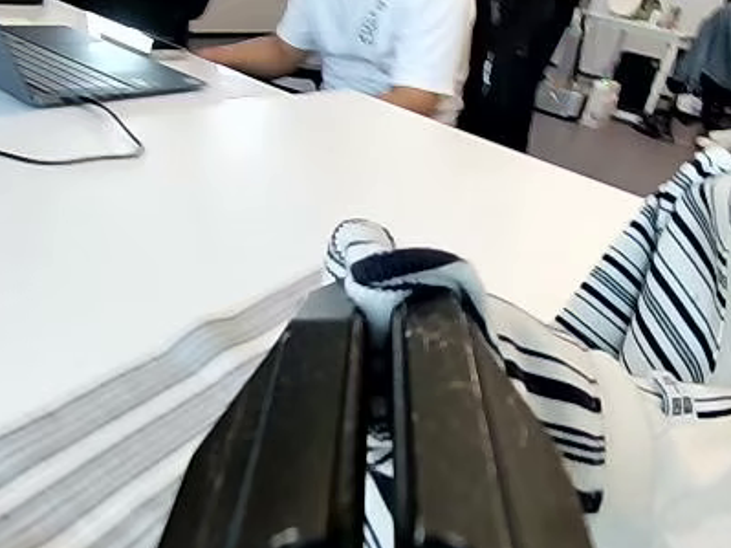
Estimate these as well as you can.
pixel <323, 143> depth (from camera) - 71.4 centimetres.
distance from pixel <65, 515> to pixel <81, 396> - 7.2 centimetres.
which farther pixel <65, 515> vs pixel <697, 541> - Pixel <697, 541>.
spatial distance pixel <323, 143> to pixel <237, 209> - 22.6 centimetres.
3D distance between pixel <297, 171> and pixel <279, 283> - 23.0 centimetres.
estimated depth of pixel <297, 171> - 63.0 centimetres.
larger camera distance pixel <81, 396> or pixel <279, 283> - Pixel <279, 283>.
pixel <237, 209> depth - 52.7 centimetres.
